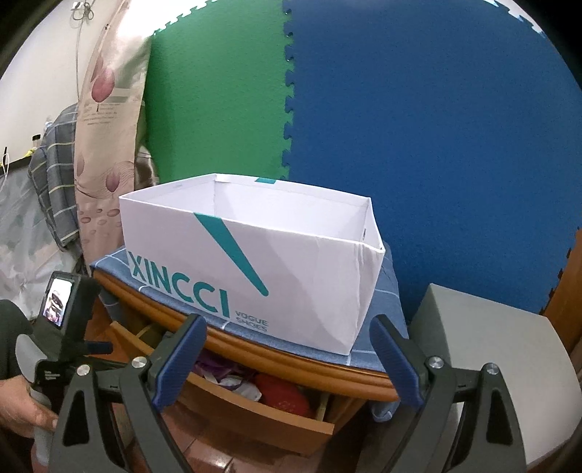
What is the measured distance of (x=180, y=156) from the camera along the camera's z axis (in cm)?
68.1

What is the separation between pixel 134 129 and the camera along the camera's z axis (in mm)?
558

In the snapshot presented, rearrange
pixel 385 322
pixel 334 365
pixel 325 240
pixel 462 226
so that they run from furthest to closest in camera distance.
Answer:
pixel 462 226 → pixel 334 365 → pixel 325 240 → pixel 385 322

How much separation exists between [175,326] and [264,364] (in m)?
0.111

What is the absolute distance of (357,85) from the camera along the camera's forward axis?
39.5 centimetres

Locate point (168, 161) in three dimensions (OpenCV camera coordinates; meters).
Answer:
(-0.445, -0.342, 0.708)

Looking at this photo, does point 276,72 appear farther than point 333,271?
Yes

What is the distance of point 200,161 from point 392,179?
0.582 metres

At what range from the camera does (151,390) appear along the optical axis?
0.189 feet

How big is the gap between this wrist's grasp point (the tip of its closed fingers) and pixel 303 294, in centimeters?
4.6

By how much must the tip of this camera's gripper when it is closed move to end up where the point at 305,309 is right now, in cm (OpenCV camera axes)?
(1.4, 1.1, 5.1)

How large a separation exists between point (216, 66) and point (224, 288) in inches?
26.71

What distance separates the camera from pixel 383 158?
45.6 centimetres

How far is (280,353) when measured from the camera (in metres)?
0.196

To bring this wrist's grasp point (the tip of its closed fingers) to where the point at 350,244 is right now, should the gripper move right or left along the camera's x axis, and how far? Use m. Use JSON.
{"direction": "right", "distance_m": 0.044}

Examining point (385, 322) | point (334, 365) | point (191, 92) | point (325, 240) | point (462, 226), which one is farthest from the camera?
point (191, 92)

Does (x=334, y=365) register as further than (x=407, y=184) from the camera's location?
No

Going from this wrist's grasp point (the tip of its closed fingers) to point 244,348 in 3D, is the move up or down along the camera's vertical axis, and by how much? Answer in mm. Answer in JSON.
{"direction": "down", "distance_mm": 59}

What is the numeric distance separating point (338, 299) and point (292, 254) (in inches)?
2.04

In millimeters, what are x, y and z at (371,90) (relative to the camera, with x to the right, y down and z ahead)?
(196, -372, 388)

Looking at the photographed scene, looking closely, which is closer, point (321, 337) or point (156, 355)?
point (156, 355)

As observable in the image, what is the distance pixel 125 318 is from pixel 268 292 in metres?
0.367

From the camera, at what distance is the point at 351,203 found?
0.347 m

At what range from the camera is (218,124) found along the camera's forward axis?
58.0 cm

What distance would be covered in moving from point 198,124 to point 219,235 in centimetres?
63.5

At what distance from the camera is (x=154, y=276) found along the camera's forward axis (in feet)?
0.775

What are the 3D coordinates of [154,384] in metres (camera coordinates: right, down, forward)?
(-0.047, 0.047, 0.059)
